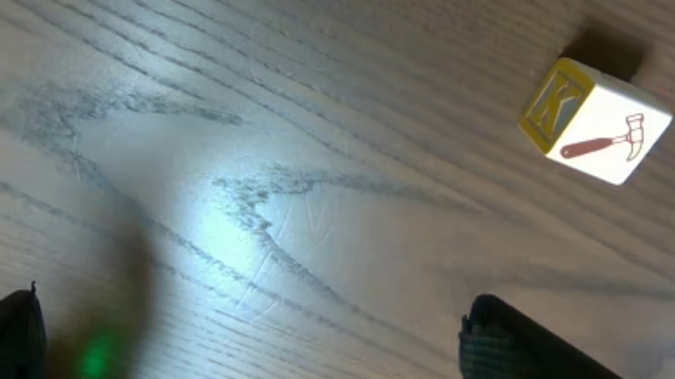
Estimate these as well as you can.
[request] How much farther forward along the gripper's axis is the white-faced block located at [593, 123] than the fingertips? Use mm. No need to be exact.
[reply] 99 millimetres
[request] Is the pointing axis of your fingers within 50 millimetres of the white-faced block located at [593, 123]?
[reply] No
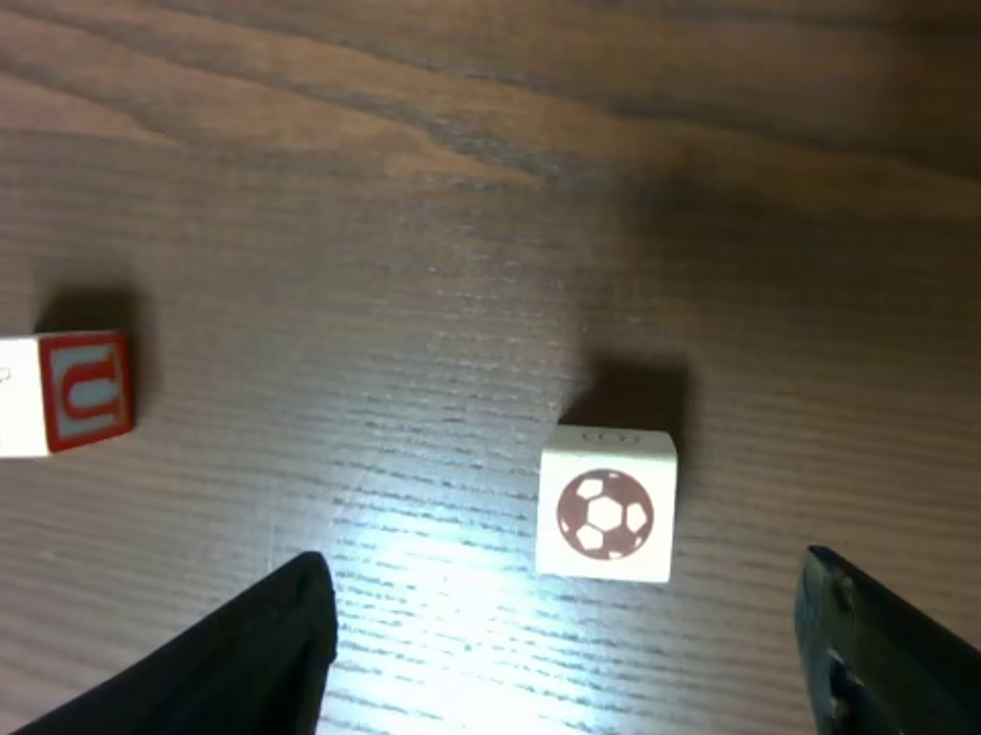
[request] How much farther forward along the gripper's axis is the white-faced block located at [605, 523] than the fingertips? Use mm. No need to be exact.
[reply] 47 millimetres
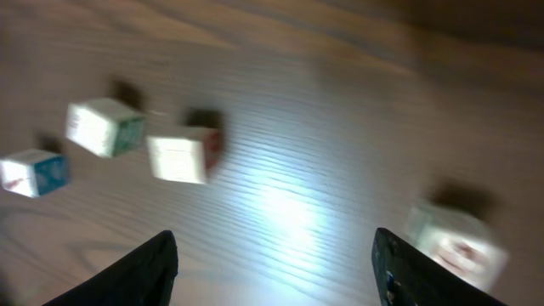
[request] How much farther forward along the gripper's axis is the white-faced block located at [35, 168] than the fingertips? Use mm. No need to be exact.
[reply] 122 millimetres
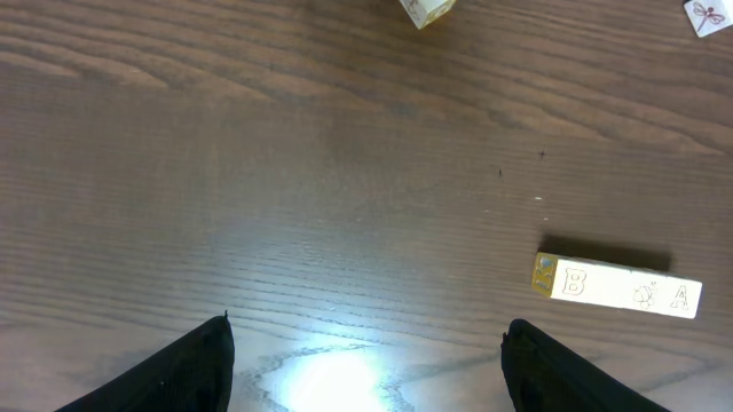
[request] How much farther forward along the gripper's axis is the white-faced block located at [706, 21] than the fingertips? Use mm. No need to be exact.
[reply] 255 millimetres
